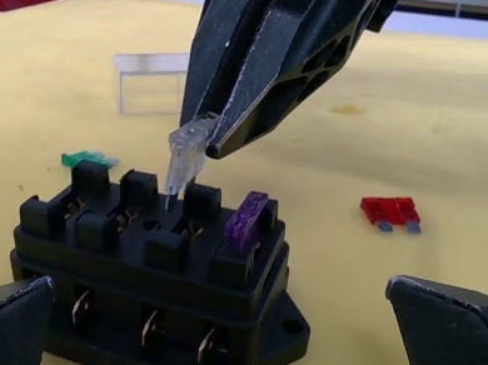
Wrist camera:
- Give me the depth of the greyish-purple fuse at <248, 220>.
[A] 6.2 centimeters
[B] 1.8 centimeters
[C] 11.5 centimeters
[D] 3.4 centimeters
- [C] 11.5 centimeters
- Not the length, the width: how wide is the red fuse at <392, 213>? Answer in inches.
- 0.8 inches
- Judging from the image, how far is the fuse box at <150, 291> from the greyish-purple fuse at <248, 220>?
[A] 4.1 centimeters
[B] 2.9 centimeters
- [B] 2.9 centimeters
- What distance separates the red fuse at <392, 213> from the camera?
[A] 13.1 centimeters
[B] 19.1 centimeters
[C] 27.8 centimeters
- [B] 19.1 centimeters
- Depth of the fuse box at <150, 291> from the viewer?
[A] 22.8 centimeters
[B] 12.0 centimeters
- [B] 12.0 centimeters
